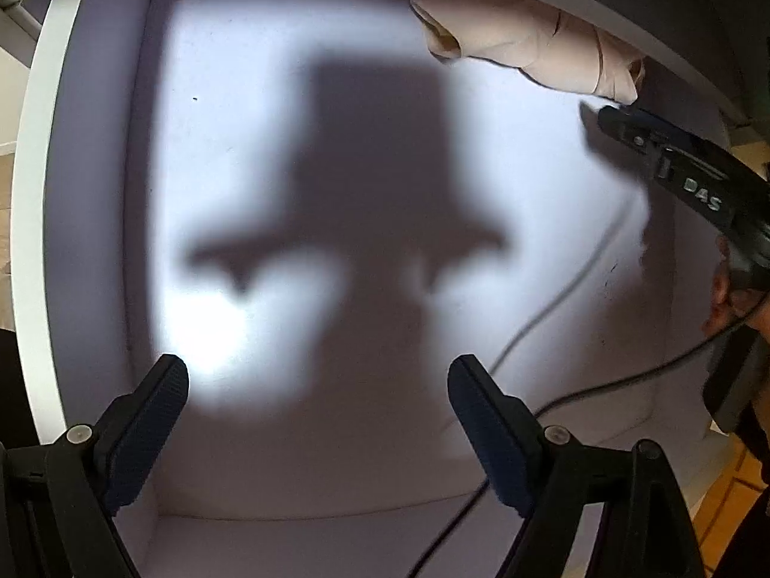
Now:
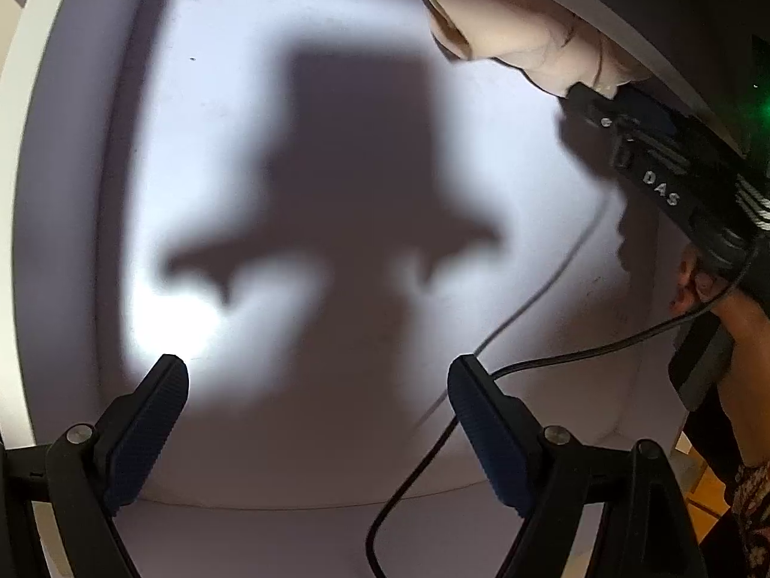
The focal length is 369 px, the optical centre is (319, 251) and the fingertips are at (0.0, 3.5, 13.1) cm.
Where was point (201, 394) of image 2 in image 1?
[228, 400]
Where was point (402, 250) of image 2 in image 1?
[408, 256]
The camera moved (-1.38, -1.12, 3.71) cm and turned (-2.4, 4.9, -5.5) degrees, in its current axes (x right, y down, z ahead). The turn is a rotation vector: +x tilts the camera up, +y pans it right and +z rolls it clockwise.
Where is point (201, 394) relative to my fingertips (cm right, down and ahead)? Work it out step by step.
Match in image 1: (228, 400)
Lens distortion: too large to triangulate
Estimated depth ≈ 15.4 cm
Right of the camera ≈ -5.4 cm
Down from the camera ≈ 6.6 cm
Offset = (right, down, depth) - fingertips = (-5.4, 6.6, 15.4) - (0.0, 3.5, 13.1) = (-5.4, 3.1, 2.3) cm
If I closed now, would that point be between the fingertips? no
